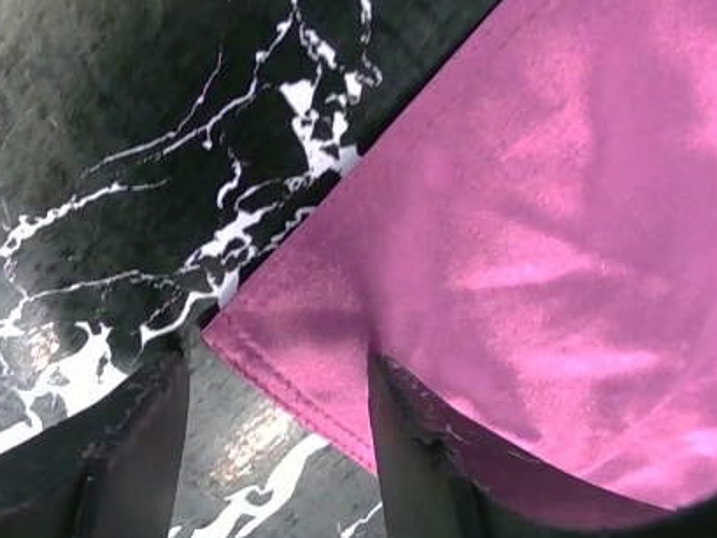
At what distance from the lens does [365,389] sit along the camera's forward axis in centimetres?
16.5

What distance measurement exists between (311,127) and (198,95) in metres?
0.022

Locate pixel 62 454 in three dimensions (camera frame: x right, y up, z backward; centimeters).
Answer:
(-3.9, -2.4, -8.5)

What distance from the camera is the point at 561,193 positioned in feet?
0.504

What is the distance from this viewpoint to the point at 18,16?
0.110m

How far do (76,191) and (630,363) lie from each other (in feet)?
0.469

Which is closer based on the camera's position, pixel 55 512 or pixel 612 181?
pixel 55 512

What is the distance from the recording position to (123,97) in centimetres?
12.1

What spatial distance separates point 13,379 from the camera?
139mm

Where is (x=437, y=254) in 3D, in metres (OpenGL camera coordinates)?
(0.017, 0.003, -0.154)

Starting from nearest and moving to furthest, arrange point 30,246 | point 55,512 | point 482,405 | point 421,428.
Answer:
1. point 55,512
2. point 421,428
3. point 30,246
4. point 482,405

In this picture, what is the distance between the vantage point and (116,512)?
89 millimetres

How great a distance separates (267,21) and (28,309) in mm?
74

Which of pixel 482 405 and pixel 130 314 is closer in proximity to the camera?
pixel 130 314

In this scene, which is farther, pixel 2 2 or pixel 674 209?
pixel 674 209

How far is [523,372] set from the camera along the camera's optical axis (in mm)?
176

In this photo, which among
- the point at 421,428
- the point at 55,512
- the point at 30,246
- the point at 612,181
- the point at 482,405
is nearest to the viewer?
the point at 55,512

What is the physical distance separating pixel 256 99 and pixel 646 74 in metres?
0.081

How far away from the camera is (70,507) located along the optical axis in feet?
0.231

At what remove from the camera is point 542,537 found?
5.3 cm

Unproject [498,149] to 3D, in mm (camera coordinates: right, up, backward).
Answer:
(29, 25, -146)

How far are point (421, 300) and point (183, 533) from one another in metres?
0.086

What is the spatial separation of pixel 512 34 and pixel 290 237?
0.193 feet
